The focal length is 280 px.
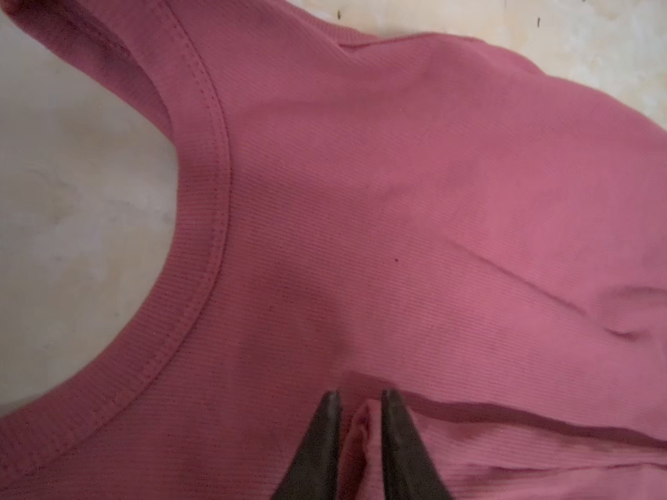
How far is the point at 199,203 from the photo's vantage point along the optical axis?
115mm

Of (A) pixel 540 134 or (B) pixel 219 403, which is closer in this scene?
(B) pixel 219 403

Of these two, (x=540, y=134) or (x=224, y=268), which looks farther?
(x=540, y=134)

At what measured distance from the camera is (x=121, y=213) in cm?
11.4

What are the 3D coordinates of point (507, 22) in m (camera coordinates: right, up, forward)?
(0.102, 0.125, 0.155)

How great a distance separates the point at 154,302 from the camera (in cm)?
11.0

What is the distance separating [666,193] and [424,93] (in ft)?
0.535

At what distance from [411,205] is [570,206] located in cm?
9.0

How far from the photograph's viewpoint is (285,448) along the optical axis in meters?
0.111

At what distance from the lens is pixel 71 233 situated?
0.364 ft

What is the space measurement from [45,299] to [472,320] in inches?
6.49

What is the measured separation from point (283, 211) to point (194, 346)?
0.192ft

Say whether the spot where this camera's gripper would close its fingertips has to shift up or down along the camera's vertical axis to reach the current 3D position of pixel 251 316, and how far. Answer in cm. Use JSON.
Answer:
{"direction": "up", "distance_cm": 2.5}

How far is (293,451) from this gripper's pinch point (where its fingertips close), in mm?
37

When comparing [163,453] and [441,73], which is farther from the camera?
[441,73]

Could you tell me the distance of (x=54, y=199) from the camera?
0.365 ft

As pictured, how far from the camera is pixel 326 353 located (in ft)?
0.382

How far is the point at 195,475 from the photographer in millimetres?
107

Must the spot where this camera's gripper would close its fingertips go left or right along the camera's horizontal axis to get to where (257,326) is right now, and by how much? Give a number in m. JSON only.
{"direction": "left", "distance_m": 0.039}

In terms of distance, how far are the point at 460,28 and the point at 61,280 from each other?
211 mm

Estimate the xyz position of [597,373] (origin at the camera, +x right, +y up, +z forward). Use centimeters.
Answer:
(13.1, -5.8, 12.8)

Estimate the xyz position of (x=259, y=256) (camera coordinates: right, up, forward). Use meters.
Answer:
(-0.029, -0.002, 0.117)

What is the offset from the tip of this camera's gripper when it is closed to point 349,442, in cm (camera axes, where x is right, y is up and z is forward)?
(-0.2, -2.0, 1.4)

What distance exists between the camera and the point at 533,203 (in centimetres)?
13.3

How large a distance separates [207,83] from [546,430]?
205 mm
